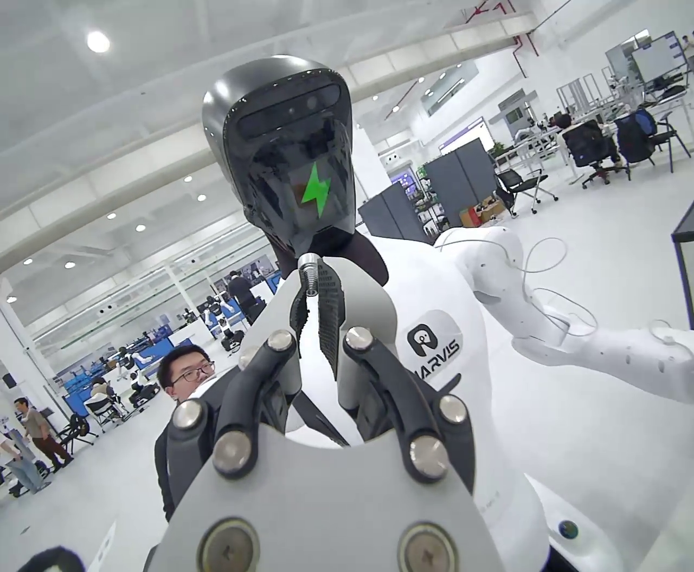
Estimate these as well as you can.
What's the distance to the point at (x=150, y=229) from the camera position? (in m) Roughly is fine. Digits only.

5.8

Is it the point at (x=533, y=422) or the point at (x=63, y=32) that's closer to the camera?

point at (x=533, y=422)

Would you say the point at (x=239, y=99) is behind the point at (x=103, y=106), depth-wise, from the camera's view? Answer yes or no.

No

Camera distance of the point at (x=110, y=438)? (in m) Roughly is fine. Digits only.

4.2

